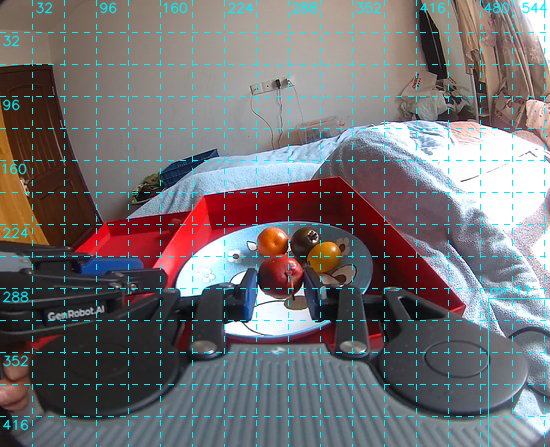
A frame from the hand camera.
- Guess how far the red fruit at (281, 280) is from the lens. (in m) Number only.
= 0.132
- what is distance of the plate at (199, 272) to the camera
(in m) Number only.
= 0.283
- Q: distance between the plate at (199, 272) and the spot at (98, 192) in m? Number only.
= 2.568
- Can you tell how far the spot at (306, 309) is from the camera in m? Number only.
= 0.227
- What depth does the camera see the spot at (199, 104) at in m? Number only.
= 1.899
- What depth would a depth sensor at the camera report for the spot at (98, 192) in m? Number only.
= 2.137
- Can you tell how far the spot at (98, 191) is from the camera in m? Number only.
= 2.133
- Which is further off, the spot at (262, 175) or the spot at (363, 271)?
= spot at (262, 175)
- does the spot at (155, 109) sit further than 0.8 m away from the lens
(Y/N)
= Y
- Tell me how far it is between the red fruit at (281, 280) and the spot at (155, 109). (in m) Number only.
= 2.255
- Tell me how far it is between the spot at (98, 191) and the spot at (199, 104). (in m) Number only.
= 1.391
